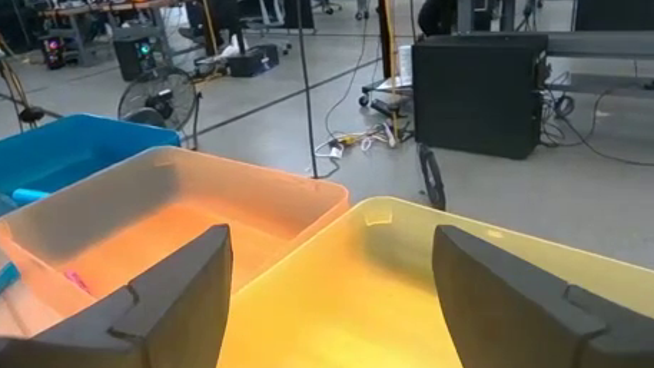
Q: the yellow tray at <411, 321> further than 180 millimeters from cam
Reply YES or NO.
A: YES
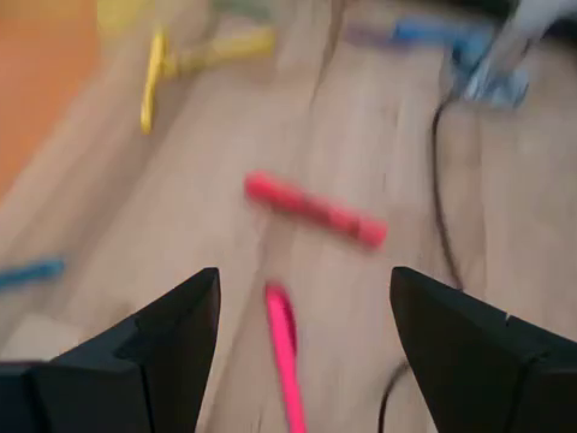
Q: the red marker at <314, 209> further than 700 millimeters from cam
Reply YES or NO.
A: NO
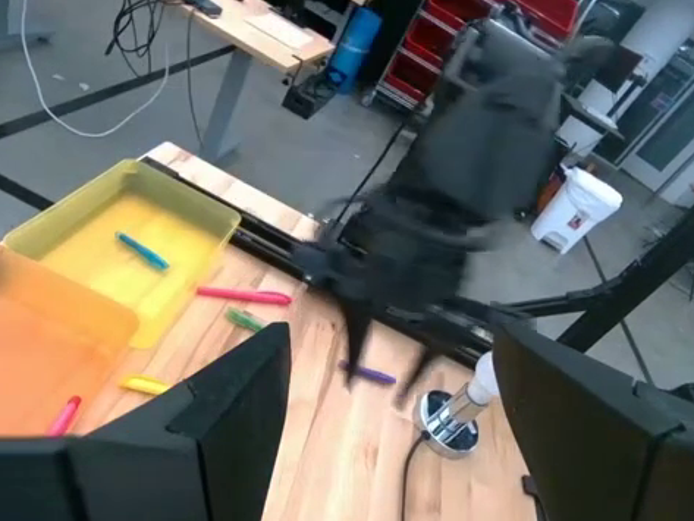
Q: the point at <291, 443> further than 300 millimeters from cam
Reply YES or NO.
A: YES
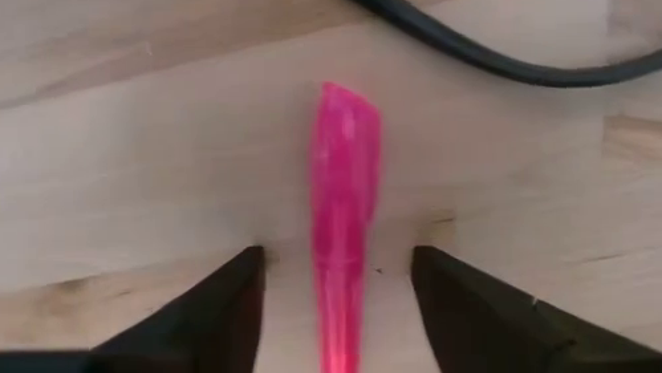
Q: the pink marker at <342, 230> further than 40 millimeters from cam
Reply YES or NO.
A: YES
